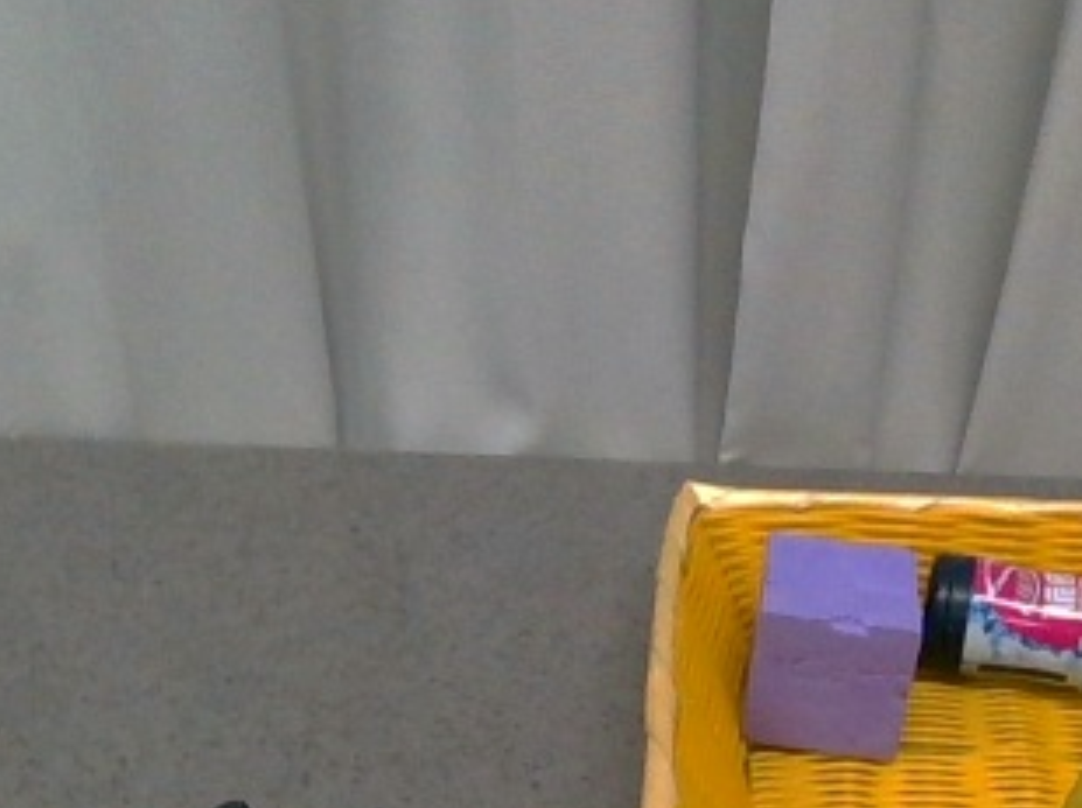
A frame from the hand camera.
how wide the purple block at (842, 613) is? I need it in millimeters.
approx. 58 millimeters

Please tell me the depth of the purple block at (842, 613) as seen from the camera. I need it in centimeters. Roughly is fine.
approx. 50 centimeters

